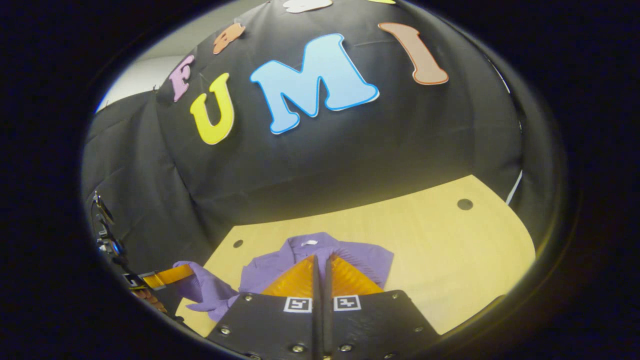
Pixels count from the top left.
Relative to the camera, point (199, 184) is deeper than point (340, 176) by 5 inches.
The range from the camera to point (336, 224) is 19 inches.
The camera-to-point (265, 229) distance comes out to 23 inches.
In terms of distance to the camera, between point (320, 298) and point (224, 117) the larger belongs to point (224, 117).
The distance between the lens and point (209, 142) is 21 inches.
